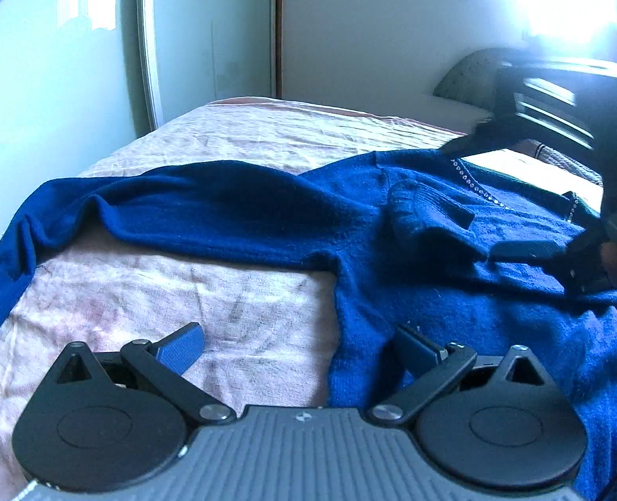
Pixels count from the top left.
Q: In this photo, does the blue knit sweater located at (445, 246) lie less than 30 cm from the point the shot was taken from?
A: Yes.
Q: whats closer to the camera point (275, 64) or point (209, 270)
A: Point (209, 270).
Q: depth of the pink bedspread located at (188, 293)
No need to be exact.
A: 16 cm.
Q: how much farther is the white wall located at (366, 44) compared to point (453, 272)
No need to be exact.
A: 88 cm.
